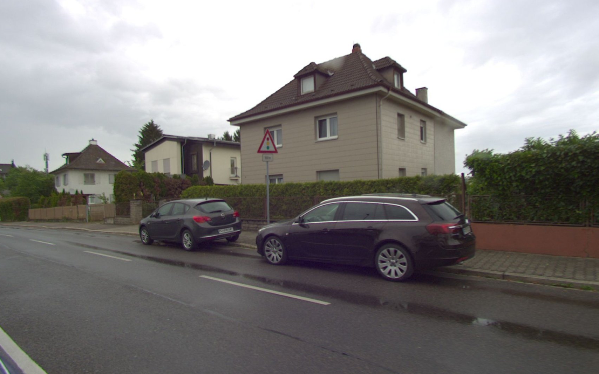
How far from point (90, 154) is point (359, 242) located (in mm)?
50549

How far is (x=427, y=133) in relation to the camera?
21.9m

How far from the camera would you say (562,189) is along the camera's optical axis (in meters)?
7.76

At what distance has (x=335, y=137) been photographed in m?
18.4

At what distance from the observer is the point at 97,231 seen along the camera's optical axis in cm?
1770

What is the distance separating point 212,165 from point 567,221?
30199 mm

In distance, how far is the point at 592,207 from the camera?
24.4ft

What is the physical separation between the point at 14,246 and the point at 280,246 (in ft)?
35.4

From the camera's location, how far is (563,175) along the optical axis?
24.8ft

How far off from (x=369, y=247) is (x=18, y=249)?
39.8 ft

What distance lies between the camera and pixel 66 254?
9884 mm

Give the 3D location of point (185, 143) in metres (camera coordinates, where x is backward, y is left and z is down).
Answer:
(-34.10, 11.22, -4.15)

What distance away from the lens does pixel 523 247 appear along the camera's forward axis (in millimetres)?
8035

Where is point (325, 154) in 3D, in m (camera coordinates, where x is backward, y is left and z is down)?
(-18.55, -1.33, -1.68)

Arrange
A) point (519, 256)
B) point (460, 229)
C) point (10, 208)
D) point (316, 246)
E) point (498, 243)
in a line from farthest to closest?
point (10, 208) > point (498, 243) > point (519, 256) > point (316, 246) > point (460, 229)

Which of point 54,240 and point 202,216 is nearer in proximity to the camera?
point 202,216

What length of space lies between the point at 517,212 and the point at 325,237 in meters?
4.68

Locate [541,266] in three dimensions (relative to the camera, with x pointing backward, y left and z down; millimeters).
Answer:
(-6770, -4526, 1448)

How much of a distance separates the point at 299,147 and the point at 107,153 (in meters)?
40.2

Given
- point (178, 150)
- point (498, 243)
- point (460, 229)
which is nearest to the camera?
point (460, 229)

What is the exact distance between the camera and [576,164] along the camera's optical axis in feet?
24.0

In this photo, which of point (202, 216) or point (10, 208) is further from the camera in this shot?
point (10, 208)

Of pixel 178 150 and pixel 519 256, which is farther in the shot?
pixel 178 150
